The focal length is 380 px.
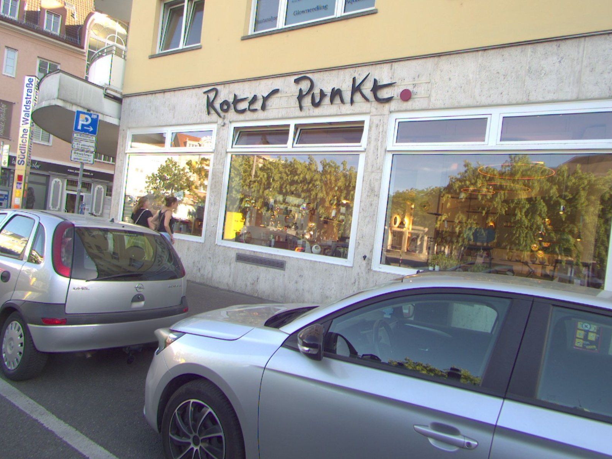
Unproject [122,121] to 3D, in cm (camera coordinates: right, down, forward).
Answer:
(-496, -282, 1027)

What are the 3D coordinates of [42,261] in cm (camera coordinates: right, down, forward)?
(-227, 27, 323)

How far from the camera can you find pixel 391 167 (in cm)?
637

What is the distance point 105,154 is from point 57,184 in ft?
36.1

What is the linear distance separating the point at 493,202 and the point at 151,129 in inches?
497

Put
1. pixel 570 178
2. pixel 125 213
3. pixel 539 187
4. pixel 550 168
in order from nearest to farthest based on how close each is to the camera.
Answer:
pixel 550 168, pixel 125 213, pixel 570 178, pixel 539 187

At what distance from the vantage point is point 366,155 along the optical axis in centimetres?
662

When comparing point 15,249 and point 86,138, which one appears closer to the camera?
point 15,249

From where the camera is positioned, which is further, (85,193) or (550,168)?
(85,193)

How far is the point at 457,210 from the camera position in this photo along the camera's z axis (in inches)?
738

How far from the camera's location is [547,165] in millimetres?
6260

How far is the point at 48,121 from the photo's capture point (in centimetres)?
1094

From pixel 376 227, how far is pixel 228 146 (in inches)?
151

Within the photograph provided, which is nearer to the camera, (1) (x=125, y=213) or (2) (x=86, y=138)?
(2) (x=86, y=138)

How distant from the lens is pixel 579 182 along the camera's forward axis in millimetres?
10566

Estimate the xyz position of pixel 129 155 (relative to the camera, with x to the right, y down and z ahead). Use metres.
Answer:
(-4.67, -1.88, 10.03)

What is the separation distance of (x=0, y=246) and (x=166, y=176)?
305 inches

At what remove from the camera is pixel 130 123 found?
10.1 meters

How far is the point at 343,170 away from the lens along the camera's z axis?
11.8 m

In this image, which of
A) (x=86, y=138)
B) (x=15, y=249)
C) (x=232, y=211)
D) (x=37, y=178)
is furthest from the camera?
(x=37, y=178)

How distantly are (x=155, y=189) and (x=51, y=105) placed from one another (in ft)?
9.63

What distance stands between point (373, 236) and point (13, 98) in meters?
25.8

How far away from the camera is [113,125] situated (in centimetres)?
1031
